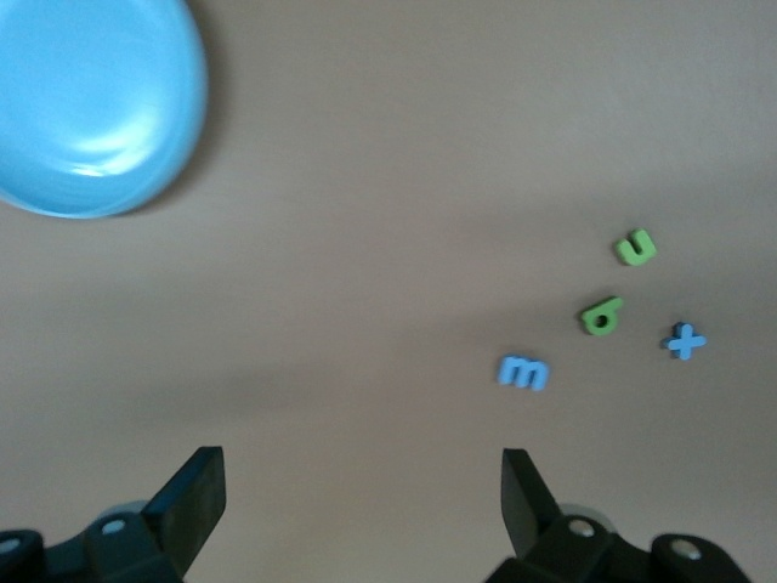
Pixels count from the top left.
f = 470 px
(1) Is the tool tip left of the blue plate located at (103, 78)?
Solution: Nope
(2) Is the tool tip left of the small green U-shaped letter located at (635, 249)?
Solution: Yep
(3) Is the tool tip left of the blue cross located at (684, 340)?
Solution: Yep
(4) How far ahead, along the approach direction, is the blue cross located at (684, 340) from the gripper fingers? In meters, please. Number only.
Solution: 0.210
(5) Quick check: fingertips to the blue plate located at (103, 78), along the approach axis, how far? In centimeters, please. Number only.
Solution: 19.2
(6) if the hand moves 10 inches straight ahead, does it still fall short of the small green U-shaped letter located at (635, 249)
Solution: Nope
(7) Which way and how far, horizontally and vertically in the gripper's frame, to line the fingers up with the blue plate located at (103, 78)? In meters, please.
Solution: 0.199 left, 0.204 up
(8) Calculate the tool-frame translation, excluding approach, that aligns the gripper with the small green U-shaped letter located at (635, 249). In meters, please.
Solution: 0.202 right, 0.081 up
